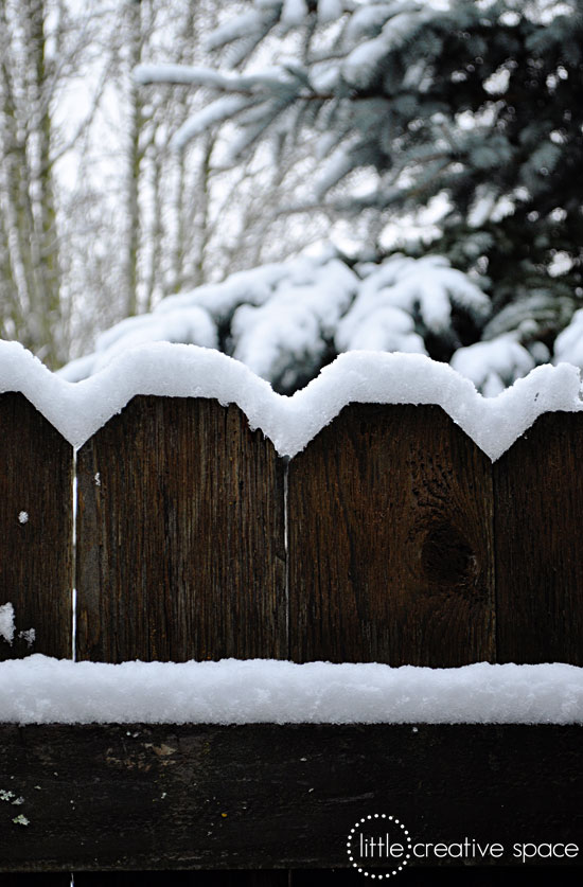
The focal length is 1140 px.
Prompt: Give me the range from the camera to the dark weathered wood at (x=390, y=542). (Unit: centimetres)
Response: 77.5 cm

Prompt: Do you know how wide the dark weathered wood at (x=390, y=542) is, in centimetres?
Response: 13.6 cm

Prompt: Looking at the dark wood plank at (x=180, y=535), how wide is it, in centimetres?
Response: 13.6 cm

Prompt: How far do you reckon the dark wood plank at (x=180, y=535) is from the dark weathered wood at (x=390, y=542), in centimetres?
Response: 14.3 cm

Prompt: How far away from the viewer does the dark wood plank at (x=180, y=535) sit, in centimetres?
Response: 75.8 cm

